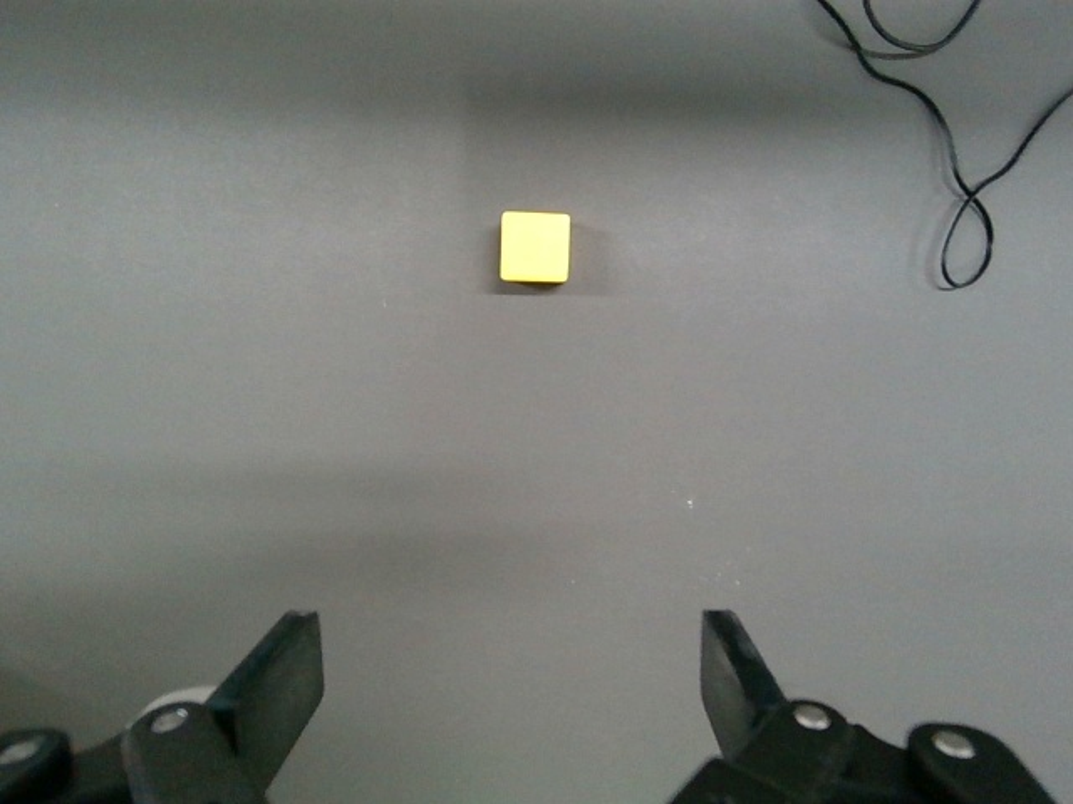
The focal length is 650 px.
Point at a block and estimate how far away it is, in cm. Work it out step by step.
Location: (533, 250)
Endpoints: (534, 213), (534, 282)
Span in the image = 282 - 213 = 69 px
Actual span ~ 5.0 cm
Depth = focal length * actual span / span in the image = 650 * 5.0 / 69 = 47.1 cm
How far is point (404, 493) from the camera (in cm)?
56.7
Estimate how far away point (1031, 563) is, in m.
0.56
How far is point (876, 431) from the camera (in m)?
0.54
